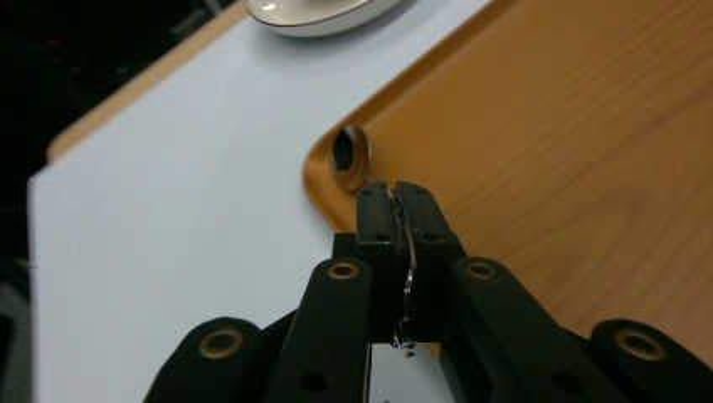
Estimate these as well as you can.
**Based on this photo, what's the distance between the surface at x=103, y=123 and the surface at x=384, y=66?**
About 0.34m

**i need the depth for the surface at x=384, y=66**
About 0.27m

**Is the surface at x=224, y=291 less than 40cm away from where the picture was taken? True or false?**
True

